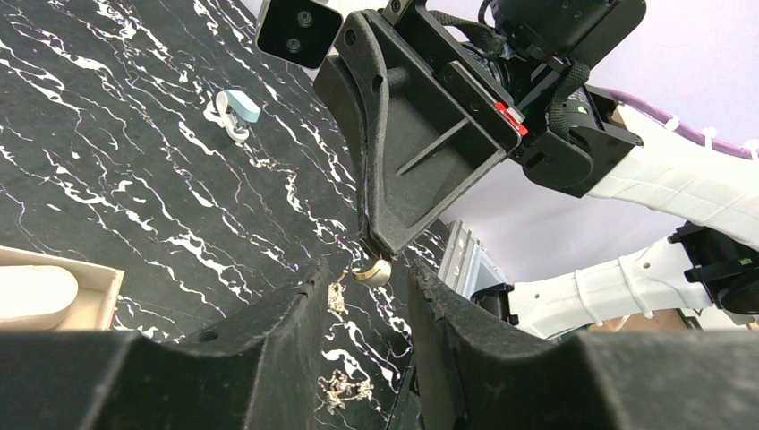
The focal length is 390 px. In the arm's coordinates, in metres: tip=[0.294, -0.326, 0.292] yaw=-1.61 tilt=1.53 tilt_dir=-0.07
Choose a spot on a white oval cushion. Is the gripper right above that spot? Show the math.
White oval cushion: pixel (38, 287)
Where the gripper would land: (366, 264)
Gap right in the image ~ -0.095 m
Gap up in the image ~ 0.032 m (as if seen from straight overhead; perspective puts the point's pixel below the landing spot)
Image right, in the arm's axes = (cos(yaw), sin(yaw)) = (cos(-1.61), sin(-1.61)) = (-0.039, -0.999)
Image up, in the arm's axes = (-sin(yaw), cos(yaw)) = (0.999, -0.039)
Move = gap right * image right + gap up * image up = -0.095 * (-0.039, -0.999) + 0.032 * (0.999, -0.039) = (0.036, 0.094) m
Target = tip + move = (0.294, -0.326) + (0.036, 0.094) = (0.330, -0.232) m
Distance to move = sqrt(0.036**2 + 0.094**2) = 0.101 m
Lined up (within 0.02 m)? 0.101 >= 0.02, so no
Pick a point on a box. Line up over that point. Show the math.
Box: pixel (98, 278)
Where the gripper would land: (366, 264)
Gap right in the image ~ -0.068 m
Gap up in the image ~ 0.050 m (as if seen from straight overhead; perspective puts the point's pixel below the landing spot)
Image right, in the arm's axes = (cos(yaw), sin(yaw)) = (cos(-1.61), sin(-1.61)) = (-0.039, -0.999)
Image up, in the arm's axes = (-sin(yaw), cos(yaw)) = (0.999, -0.039)
Move = gap right * image right + gap up * image up = -0.068 * (-0.039, -0.999) + 0.050 * (0.999, -0.039) = (0.053, 0.066) m
Target = tip + move = (0.294, -0.326) + (0.053, 0.066) = (0.347, -0.260) m
Distance to move = sqrt(0.053**2 + 0.066**2) = 0.085 m
Lined up before moving (within 0.02 m)? 0.085 >= 0.02, so no
